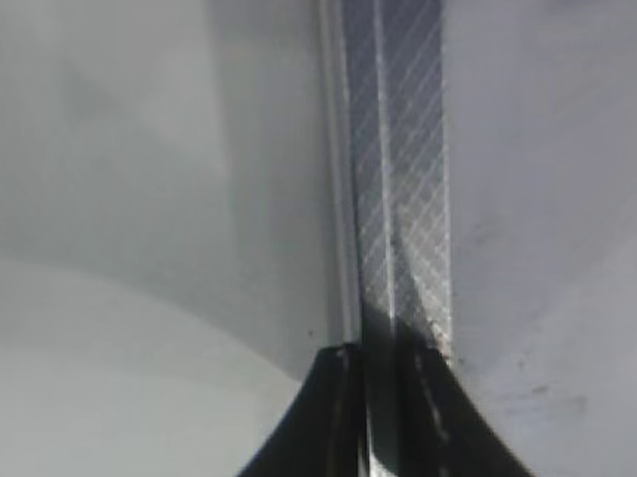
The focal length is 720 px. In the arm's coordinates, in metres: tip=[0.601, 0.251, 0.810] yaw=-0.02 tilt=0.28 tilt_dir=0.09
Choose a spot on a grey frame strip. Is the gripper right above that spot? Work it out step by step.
Grey frame strip: at (395, 145)
Spot straight below the gripper: (380, 402)
Gap right in the picture ≈ 0.000 m
Gap up in the picture ≈ 0.045 m
Picture right, in the arm's axes = (cos(yaw), sin(yaw)) = (cos(-0.02), sin(-0.02)) = (1.000, -0.020)
Picture up, in the arm's axes = (-sin(yaw), cos(yaw)) = (0.020, 1.000)
Move = gap right · picture right + gap up · picture up = 0.000 · (1.000, -0.020) + 0.045 · (0.020, 1.000) = (0.001, 0.045) m
Goal = tip + move = (0.601, 0.251) + (0.001, 0.045) = (0.602, 0.296) m
Distance to move = √(0.001² + 0.045²) = 0.045 m
Lined up (within 0.02 m)? 0.045 ≥ 0.02, so no
